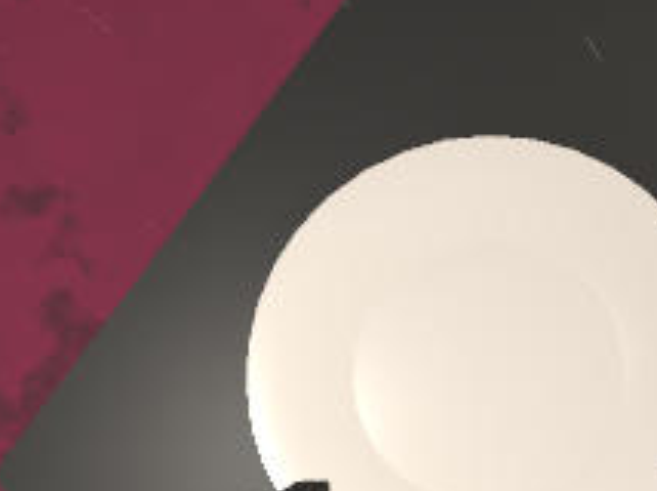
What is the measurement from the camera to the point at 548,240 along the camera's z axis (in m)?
0.346

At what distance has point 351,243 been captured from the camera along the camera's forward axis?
14.16 inches

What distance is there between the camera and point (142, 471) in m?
0.400

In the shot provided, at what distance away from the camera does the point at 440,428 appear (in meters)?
0.363

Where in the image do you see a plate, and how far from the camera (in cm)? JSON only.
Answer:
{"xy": [489, 369], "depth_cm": 35.7}

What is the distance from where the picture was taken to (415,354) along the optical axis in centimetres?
36.4

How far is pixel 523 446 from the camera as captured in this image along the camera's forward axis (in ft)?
1.166

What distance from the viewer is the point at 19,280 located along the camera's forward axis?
0.408 meters

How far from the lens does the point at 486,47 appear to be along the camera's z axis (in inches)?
13.89
